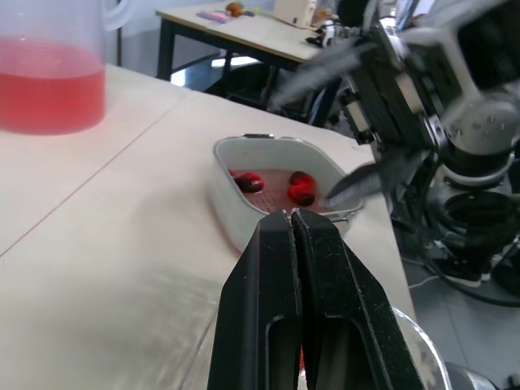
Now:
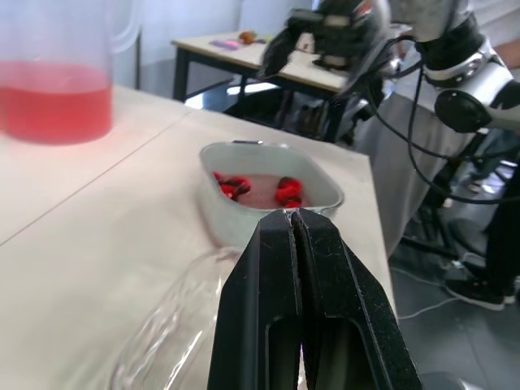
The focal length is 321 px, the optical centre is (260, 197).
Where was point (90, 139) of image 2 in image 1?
[84, 127]
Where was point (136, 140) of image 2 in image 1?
[132, 128]
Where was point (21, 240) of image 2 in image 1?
[24, 249]
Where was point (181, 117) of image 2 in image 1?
[178, 102]
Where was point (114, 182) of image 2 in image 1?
[117, 178]
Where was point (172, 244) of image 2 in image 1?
[188, 249]
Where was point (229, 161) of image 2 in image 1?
[241, 156]
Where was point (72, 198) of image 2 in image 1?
[73, 198]
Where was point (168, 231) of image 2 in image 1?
[181, 233]
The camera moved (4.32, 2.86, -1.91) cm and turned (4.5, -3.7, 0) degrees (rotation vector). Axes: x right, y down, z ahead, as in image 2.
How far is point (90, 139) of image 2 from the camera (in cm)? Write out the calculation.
In image 1: (84, 127)
Lens distortion: small
Without the rotation = (84, 127) rotated by (-4.5, 3.7, 0) degrees = (112, 155)
Parallax in x = 112 - 90 = 22 px
Pixels from centre = 112 - 260 = -148 px
Depth = (focal length * move right - pixels from centre * move ahead) / parallax = (321 * 4.32 - (-148) * (-1.91)) / 22 = (1386.72 - 282.68) / 22 = 1104.04 / 22 = 50.2 cm
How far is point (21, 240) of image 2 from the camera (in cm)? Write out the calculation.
In image 1: (24, 249)
Lens distortion: small
Without the rotation = (24, 249) rotated by (-4.5, 3.7, 0) degrees = (51, 272)
Parallax in y = 272 - 240 = 32 px
Pixels from centre = 272 - 197 = 75 px
Depth = (focal length * move down - pixels from centre * move ahead) / parallax = (321 * 2.86 - 75 * (-1.91)) / 32 = (918.06 - (-143.25)) / 32 = 1061.31 / 32 = 33.2 cm
